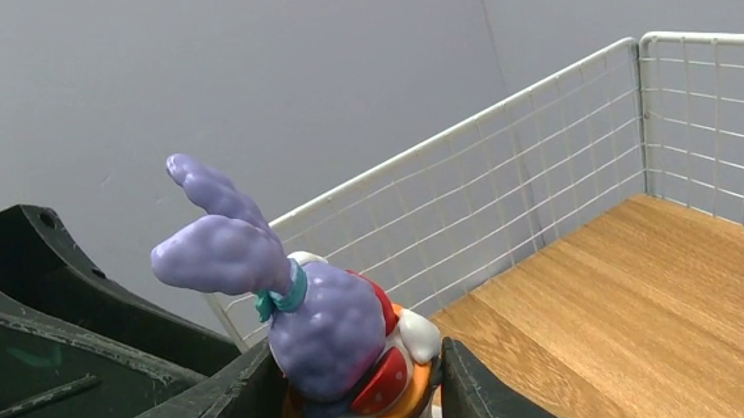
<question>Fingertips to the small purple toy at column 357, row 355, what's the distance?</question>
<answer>approx 0.031 m</answer>
